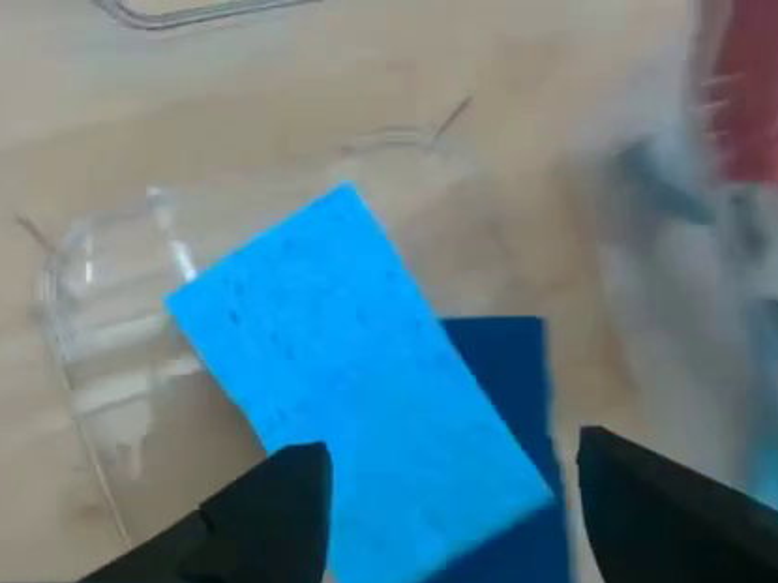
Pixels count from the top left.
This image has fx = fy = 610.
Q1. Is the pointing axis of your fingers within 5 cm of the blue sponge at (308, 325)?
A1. yep

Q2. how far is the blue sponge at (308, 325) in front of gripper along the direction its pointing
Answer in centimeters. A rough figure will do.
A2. Estimated 6 cm.

